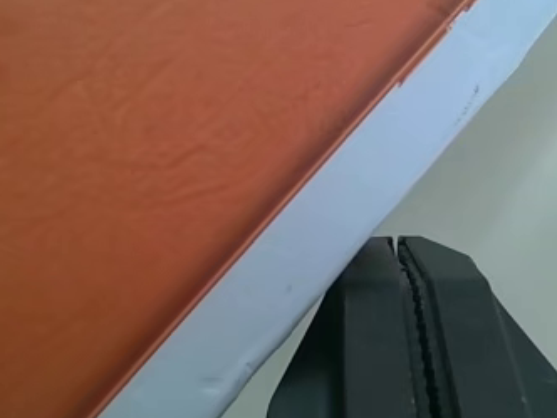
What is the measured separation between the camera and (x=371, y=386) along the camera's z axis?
64mm

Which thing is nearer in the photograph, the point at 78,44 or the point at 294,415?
the point at 294,415

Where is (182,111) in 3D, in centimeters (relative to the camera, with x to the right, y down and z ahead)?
(-1.3, -1.3, 9.1)

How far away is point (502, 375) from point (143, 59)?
0.06 meters

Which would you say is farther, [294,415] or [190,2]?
[190,2]

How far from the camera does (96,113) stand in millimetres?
91

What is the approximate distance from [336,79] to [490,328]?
0.04 metres

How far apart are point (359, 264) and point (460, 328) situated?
0.02m

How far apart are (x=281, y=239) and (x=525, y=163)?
75mm

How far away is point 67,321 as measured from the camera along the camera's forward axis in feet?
0.28

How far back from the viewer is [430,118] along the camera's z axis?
0.263 ft

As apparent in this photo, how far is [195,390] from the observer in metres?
0.07

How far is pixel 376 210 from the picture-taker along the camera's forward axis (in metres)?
0.08

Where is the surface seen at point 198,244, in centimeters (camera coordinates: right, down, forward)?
(-1.0, 0.5, 8.7)

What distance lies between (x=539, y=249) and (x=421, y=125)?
62mm

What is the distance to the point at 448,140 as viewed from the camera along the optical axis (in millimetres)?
81

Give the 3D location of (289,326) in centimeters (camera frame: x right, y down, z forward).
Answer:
(0.1, 1.3, 7.4)

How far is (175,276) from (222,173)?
0.59 inches

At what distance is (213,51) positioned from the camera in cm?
9.4

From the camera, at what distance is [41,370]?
0.08m
